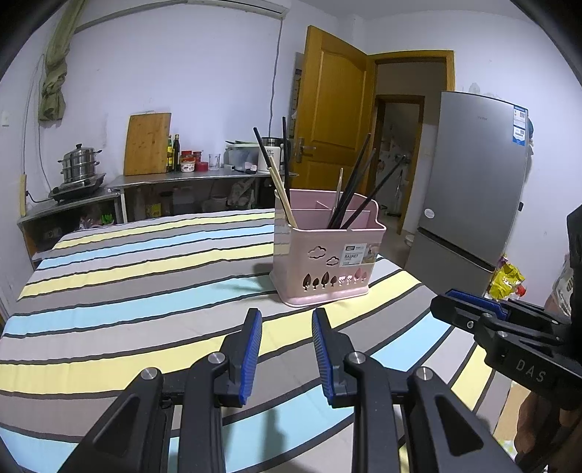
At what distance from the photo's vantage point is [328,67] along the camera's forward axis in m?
1.388

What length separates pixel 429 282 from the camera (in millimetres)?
1024

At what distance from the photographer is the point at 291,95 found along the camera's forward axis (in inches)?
67.51

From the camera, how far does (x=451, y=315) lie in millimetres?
124

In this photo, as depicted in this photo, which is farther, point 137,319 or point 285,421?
point 137,319

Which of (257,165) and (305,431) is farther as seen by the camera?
(257,165)

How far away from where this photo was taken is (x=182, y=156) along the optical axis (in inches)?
55.48

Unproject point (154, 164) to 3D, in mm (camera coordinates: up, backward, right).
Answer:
(514, -1291, -921)

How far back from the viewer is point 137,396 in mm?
47

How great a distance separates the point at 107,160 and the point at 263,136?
124.1 centimetres

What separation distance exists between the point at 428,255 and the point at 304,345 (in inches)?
42.01

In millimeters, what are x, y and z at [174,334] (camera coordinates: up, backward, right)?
(-111, -219, -135)

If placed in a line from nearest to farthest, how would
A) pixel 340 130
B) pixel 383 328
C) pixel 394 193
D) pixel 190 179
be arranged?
pixel 383 328 < pixel 190 179 < pixel 340 130 < pixel 394 193

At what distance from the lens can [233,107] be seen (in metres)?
1.513

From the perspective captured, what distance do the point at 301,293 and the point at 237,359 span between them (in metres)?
0.230

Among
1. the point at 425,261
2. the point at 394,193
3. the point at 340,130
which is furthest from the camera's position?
the point at 394,193

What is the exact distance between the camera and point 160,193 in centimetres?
135.2

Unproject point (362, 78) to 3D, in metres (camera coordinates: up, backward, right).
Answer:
(1.420, -1.589, 0.630)

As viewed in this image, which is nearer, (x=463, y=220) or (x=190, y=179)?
(x=463, y=220)

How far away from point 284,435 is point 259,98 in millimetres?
1959

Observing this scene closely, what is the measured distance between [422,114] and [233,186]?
8.491 ft

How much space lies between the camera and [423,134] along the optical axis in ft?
7.798

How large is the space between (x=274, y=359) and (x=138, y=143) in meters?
1.621
